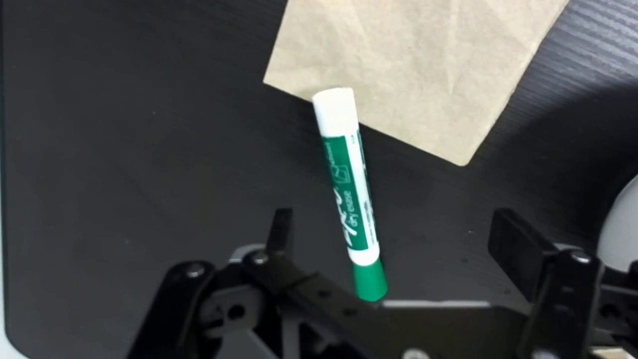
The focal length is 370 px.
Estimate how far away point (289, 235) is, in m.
0.134
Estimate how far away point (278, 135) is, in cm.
18.4
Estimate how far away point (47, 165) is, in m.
0.199
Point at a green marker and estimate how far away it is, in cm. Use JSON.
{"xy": [333, 101], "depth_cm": 15.7}
